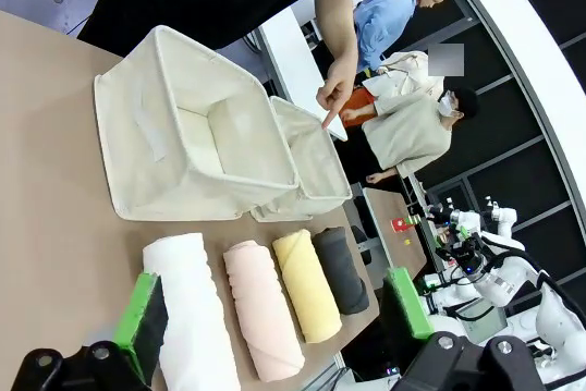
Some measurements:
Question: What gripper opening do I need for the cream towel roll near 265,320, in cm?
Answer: 7.6 cm

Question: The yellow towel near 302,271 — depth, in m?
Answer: 0.707 m

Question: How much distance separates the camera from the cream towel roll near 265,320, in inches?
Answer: 21.3 in

